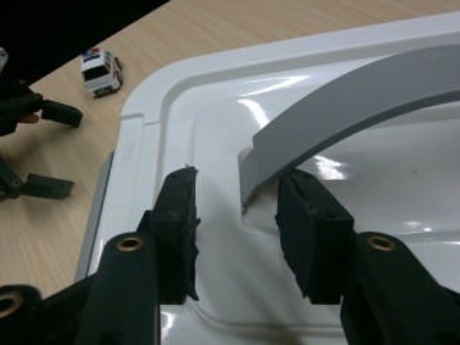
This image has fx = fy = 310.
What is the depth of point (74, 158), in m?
0.336
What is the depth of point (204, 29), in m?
0.417
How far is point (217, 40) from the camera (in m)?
0.397
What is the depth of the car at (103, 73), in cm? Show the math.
Actual size ≈ 5.4 cm
Edges: (96, 48), (109, 94)
Size in pixels = √((109 − 96)² + (94 − 48)²) = 48 px
Distance from the camera = focal length × actual size ÷ size in pixels = 310 × 5.4 ÷ 48 = 34.9 cm
